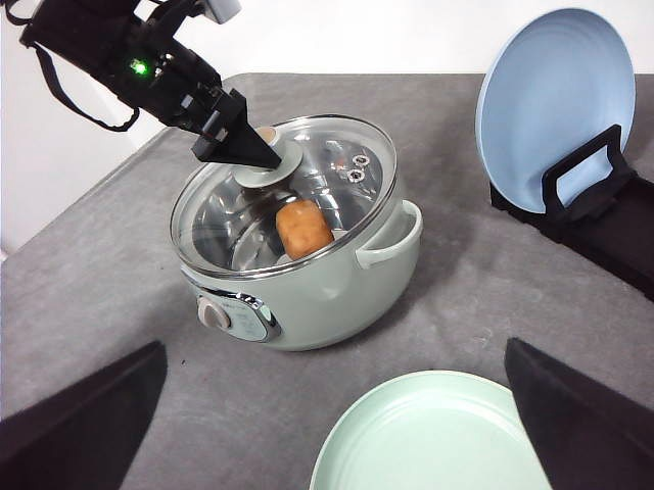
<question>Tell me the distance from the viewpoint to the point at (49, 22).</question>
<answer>That's 302 mm.</answer>
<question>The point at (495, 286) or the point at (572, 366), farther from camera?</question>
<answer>I think the point at (495, 286).</answer>
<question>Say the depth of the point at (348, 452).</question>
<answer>The camera is 388 mm from the point at (348, 452).</answer>
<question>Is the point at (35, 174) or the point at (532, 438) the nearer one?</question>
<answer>Going with the point at (532, 438).</answer>
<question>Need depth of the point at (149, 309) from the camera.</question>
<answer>It's about 600 mm away.</answer>
